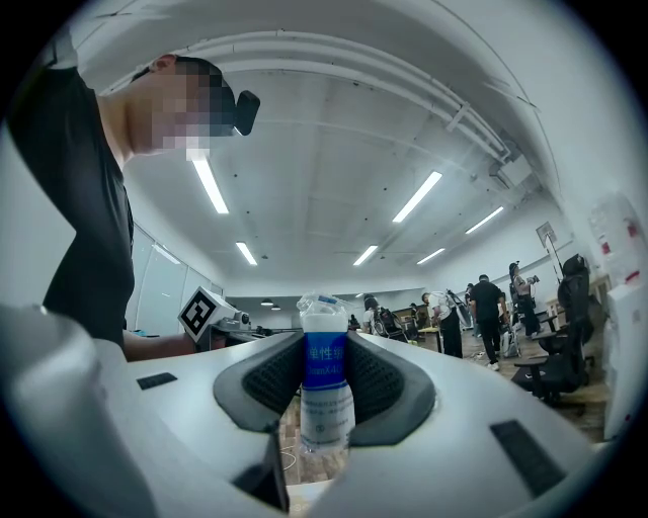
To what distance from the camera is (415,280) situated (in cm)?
631.2

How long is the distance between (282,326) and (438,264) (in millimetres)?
6811

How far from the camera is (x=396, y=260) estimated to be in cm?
610.5

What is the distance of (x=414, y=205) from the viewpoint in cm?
234.4

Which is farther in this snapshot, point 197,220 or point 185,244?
point 197,220

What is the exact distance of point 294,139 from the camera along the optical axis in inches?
82.48

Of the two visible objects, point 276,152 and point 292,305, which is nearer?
point 276,152

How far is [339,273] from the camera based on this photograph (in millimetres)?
5738

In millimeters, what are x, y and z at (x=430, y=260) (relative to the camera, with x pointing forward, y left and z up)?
(6004, -4724, -94)

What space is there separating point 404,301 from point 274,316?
5345mm

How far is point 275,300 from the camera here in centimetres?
551.8

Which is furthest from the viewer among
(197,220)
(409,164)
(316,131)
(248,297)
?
(248,297)

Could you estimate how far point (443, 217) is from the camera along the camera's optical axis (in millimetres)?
3666

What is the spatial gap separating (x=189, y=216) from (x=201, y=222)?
0.41m

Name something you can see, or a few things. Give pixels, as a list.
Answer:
- bottle [327, 389]

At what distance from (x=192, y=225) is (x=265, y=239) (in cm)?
202.4

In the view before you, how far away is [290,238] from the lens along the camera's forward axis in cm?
449.1

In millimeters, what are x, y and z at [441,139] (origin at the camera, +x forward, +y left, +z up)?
(1825, -2008, 2042)
